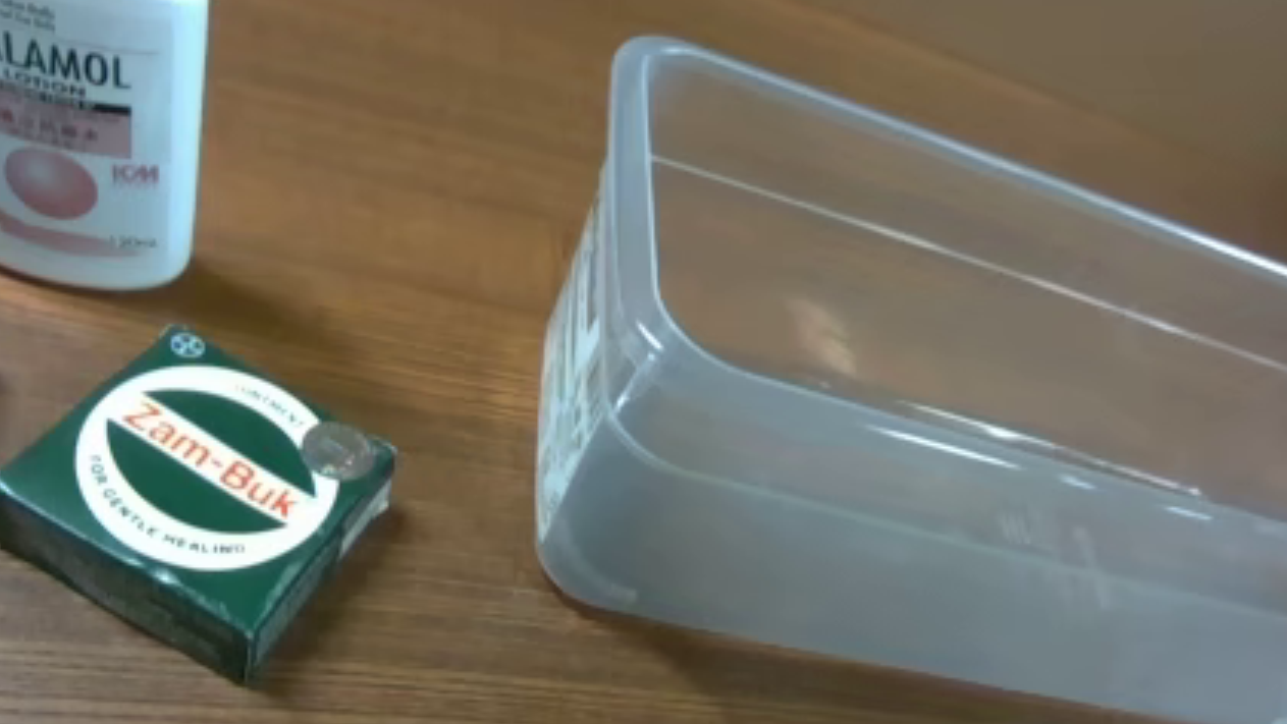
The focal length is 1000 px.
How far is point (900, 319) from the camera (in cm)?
34.2
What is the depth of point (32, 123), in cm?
23.0
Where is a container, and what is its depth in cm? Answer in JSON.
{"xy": [1166, 444], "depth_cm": 39.6}
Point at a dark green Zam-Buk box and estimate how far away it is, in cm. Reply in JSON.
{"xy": [194, 499], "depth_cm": 21.6}
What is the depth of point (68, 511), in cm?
20.5
